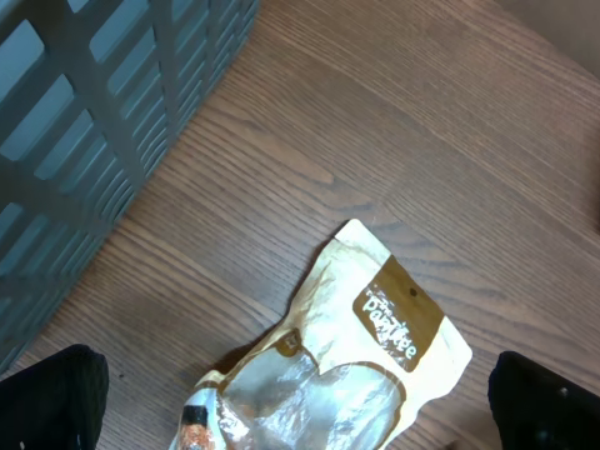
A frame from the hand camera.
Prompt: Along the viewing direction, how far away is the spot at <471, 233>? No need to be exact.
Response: around 364 millimetres

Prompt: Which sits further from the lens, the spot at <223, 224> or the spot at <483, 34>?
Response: the spot at <483, 34>

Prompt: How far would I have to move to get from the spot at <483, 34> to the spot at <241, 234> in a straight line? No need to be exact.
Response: around 309 millimetres

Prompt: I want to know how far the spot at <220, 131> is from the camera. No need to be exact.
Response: around 332 millimetres

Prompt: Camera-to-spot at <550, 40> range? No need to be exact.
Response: around 415 millimetres

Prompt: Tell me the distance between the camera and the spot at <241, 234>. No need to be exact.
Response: around 323 millimetres

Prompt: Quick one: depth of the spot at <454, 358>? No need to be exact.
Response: around 329 millimetres

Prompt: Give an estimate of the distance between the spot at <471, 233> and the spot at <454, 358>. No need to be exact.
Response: around 110 millimetres

